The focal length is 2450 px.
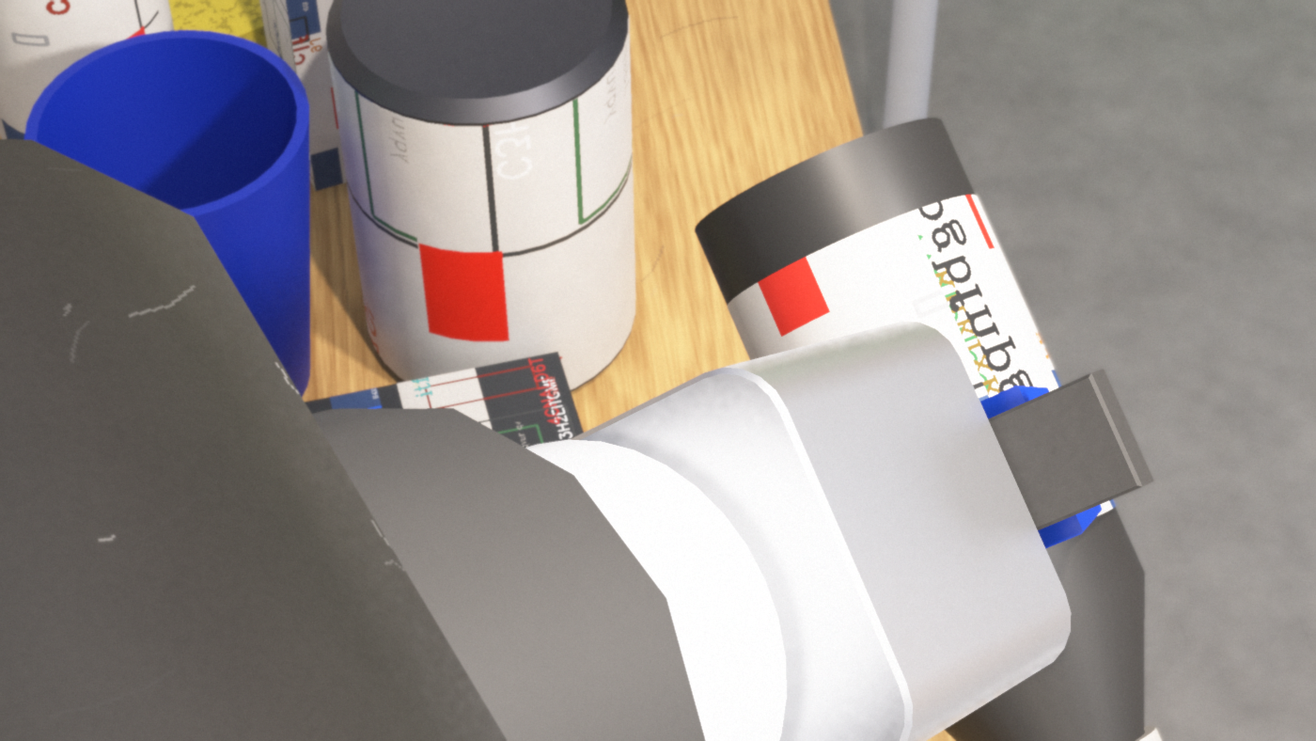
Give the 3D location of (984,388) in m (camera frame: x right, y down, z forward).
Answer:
(0.055, 0.003, 0.411)

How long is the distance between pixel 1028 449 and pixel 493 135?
24.8 cm

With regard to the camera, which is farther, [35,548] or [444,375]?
[444,375]

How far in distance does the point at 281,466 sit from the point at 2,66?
0.45 m

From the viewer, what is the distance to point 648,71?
0.74 meters

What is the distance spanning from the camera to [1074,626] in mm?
407

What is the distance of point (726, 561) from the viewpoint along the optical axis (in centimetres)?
30.7

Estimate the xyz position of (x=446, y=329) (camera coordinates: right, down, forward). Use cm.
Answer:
(-5.4, -1.0, 62.8)

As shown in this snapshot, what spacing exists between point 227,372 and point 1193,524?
140.7cm

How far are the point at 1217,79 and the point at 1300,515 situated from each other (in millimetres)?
426

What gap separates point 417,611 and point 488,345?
405mm

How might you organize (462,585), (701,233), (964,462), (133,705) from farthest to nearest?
1. (701,233)
2. (964,462)
3. (462,585)
4. (133,705)

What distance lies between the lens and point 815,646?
313mm

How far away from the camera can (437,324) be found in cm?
62.8

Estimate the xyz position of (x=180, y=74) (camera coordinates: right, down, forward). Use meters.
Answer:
(-0.122, -0.075, 0.622)

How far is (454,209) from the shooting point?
0.59m

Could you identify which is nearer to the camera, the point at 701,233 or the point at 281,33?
the point at 701,233

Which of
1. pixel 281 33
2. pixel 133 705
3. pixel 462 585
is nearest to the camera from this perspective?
pixel 133 705

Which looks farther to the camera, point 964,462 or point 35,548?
point 964,462

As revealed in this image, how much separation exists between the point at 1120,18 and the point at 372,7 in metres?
1.41

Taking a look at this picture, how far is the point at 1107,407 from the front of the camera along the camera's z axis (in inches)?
13.77

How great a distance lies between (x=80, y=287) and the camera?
23.0 cm

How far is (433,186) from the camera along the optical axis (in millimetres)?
590
